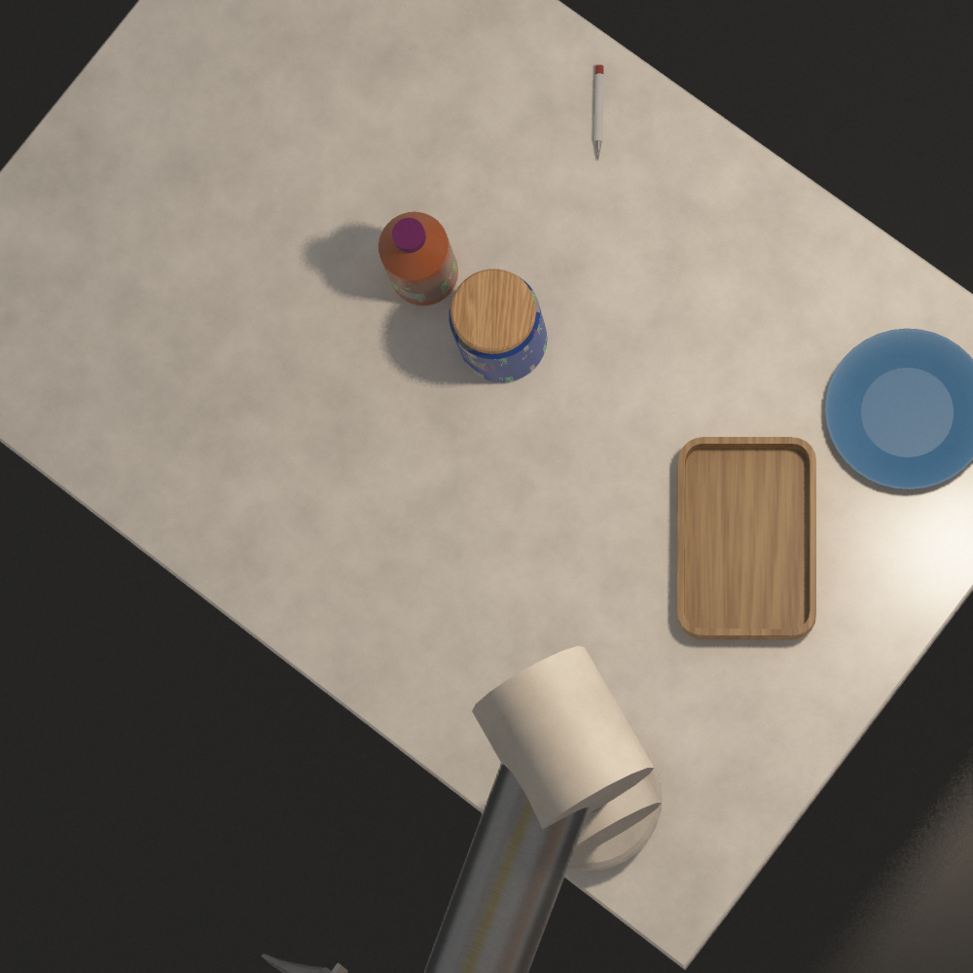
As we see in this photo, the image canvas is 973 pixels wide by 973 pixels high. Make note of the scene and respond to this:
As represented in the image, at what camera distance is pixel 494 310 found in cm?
304.2

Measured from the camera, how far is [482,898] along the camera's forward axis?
104.22 inches

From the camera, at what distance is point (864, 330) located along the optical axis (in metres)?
3.131

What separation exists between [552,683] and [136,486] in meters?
0.690

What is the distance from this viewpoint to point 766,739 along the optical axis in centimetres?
306.3

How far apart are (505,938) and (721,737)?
48.2cm

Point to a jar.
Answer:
(498, 325)

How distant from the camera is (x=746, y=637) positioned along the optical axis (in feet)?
10.078

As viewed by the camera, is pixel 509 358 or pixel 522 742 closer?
pixel 522 742

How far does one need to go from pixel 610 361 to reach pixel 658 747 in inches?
14.58

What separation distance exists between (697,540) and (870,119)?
1.204 metres

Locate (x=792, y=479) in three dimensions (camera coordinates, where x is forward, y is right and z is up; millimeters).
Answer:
(3106, 286, 7)

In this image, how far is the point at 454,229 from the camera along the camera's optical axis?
3.186 metres

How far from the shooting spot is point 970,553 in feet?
10.107

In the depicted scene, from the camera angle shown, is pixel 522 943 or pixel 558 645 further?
pixel 558 645

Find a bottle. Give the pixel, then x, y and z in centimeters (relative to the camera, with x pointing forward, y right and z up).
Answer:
(418, 258), at (306.3, -6.2, 21.0)

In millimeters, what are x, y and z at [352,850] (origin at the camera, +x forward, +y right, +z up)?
(4032, -162, -442)

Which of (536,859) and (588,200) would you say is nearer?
(536,859)

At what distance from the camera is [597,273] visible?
316.5 centimetres
